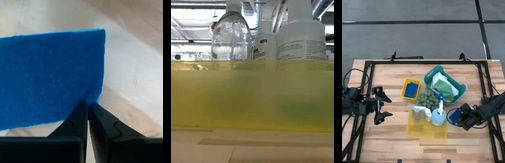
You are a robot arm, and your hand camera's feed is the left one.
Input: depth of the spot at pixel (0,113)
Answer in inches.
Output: About 4.1 inches.
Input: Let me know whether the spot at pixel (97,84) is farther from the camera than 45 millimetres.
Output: Yes.
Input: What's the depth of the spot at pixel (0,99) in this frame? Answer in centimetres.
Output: About 10.3 centimetres.
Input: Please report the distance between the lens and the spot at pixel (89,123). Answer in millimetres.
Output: About 92 millimetres.
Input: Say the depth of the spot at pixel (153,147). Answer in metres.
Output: About 0.035 metres.
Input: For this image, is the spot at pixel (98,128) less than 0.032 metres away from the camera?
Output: No.
